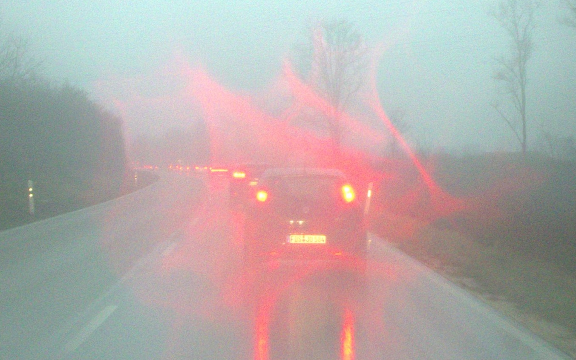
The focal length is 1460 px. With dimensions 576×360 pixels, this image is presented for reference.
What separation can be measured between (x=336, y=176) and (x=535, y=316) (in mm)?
4470

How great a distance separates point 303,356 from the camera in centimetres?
1863

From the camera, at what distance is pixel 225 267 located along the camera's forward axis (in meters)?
18.5

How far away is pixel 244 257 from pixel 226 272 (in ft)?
1.03

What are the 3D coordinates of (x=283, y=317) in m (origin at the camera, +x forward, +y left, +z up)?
(18.63, 0.06, -1.74)

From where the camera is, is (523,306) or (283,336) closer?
(523,306)

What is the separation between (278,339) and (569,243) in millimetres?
14852

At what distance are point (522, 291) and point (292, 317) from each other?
318cm

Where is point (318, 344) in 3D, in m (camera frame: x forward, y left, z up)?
(18.53, -0.38, -2.07)

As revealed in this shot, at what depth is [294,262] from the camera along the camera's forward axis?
1864 centimetres

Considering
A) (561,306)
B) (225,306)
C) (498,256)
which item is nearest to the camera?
(561,306)

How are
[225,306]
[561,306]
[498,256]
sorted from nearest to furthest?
[561,306] → [225,306] → [498,256]

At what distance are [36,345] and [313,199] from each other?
694cm

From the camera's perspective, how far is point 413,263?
1848 centimetres

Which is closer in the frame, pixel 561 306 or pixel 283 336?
pixel 561 306

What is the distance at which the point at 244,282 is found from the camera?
1857 cm

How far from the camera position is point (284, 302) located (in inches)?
735

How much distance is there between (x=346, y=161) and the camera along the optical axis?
18822 mm

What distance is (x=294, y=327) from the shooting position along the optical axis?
18.6 metres

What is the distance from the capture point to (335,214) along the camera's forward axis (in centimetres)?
1862

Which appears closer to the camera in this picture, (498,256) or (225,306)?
(225,306)

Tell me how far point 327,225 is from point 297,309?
1129 millimetres

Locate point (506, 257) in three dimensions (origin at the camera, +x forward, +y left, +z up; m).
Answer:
(24.04, -3.60, -1.26)
